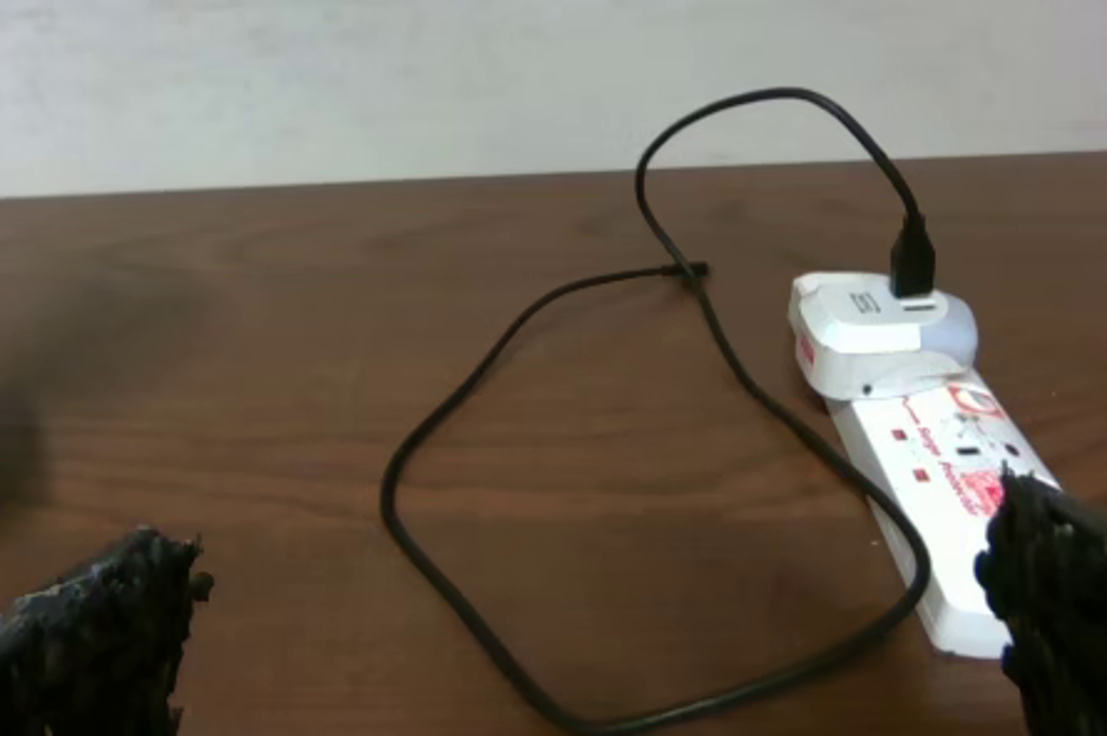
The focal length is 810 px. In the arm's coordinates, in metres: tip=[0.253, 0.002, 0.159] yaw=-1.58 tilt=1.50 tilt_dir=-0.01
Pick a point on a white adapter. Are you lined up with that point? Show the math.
White adapter: at (886, 349)
Going straight down, the gripper lands: below the image
Gap right in the image ~ 0.129 m
Gap up in the image ~ 0.206 m
Image right, in the arm's axes = (cos(yaw), sin(yaw)) = (cos(-1.58), sin(-1.58)) = (-0.009, -1.000)
Image up, in the arm's axes = (-sin(yaw), cos(yaw)) = (1.000, -0.009)
Move = gap right * image right + gap up * image up = 0.129 * (-0.009, -1.000) + 0.206 * (1.000, -0.009) = (0.205, -0.131) m
Target = tip + move = (0.253, 0.002) + (0.205, -0.131) = (0.458, -0.129) m
Distance to move = sqrt(0.205**2 + (-0.131)**2) = 0.243 m
Lined up (within 0.02 m)? 0.243 >= 0.02, so no
